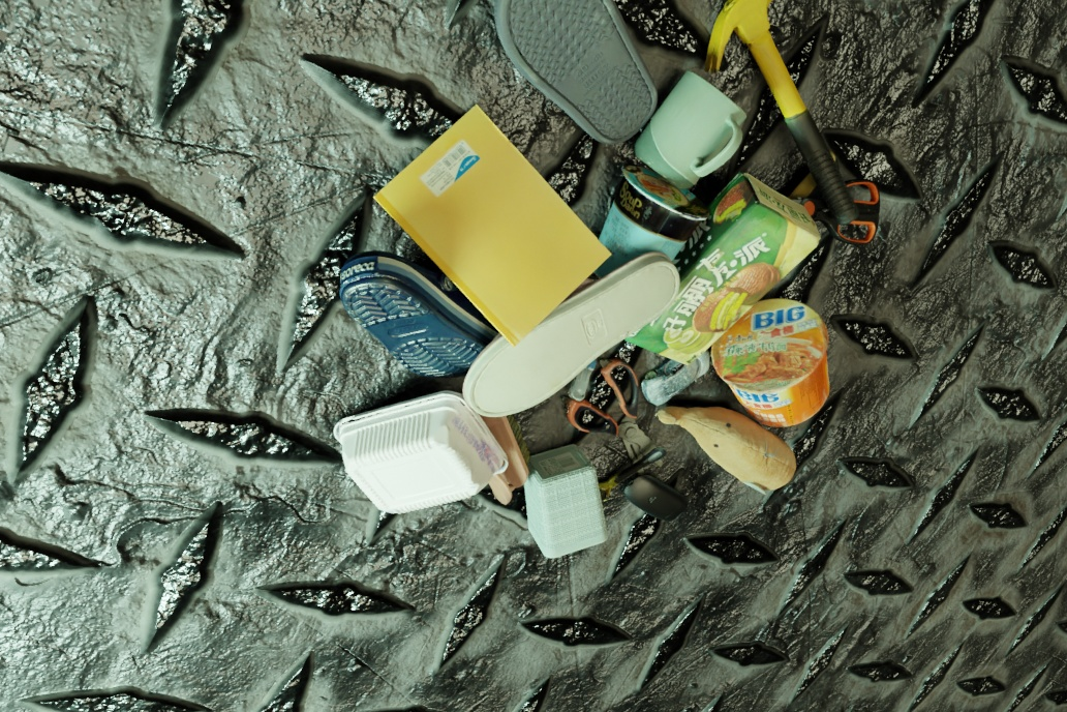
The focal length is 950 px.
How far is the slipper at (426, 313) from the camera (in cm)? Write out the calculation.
Opposite edges: (351, 258), (468, 368)
Physical size across the view: about 17.2 cm
Size in the image = sqrt((468 - 351)^2 + (368 - 258)^2) = 161 px
Depth = focal length * physical size / size in the image = 950 * 17.2 / 161 = 101.5 cm
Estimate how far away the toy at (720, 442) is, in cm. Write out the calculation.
Opposite edges: (667, 406), (787, 483)
Physical size across the view: about 19.3 cm
Size in the image = sqrt((787 - 667)^2 + (483 - 406)^2) = 143 px
Depth = focal length * physical size / size in the image = 950 * 19.3 / 143 = 128.2 cm
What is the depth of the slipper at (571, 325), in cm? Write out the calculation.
Opposite edges: (464, 401), (678, 278)
Physical size across the view: about 27.1 cm
Size in the image = sqrt((678 - 464)^2 + (401 - 278)^2) = 247 px
Depth = focal length * physical size / size in the image = 950 * 27.1 / 247 = 104.2 cm
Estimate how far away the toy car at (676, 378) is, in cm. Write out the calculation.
Opposite edges: (643, 395), (709, 355)
Physical size across the view: about 10.2 cm
Size in the image = sqrt((709 - 643)^2 + (395 - 355)^2) = 77 px
Depth = focal length * physical size / size in the image = 950 * 10.2 / 77 = 125.8 cm
